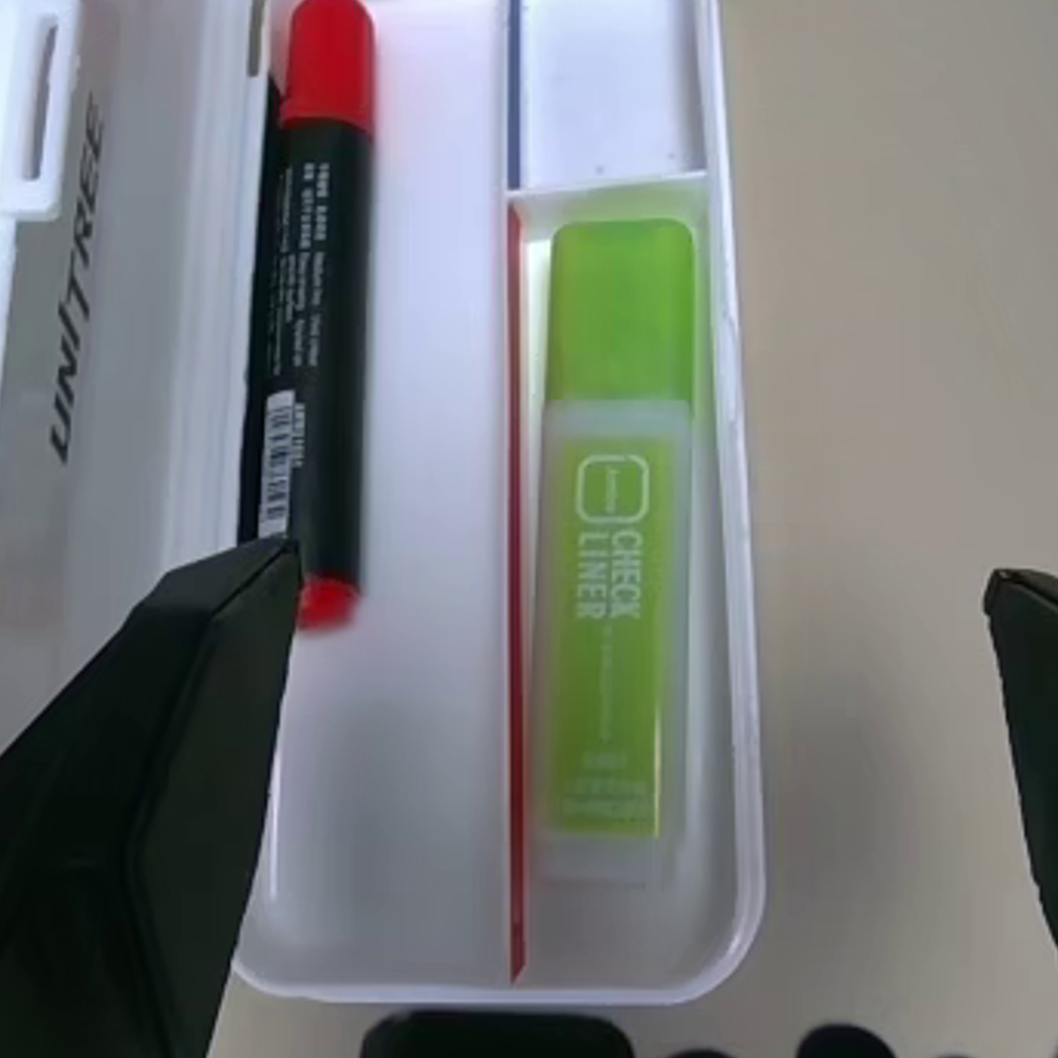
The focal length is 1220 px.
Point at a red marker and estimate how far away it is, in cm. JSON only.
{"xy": [306, 361], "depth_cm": 21.4}
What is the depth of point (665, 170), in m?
0.226
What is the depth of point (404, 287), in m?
0.228
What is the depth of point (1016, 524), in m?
0.200
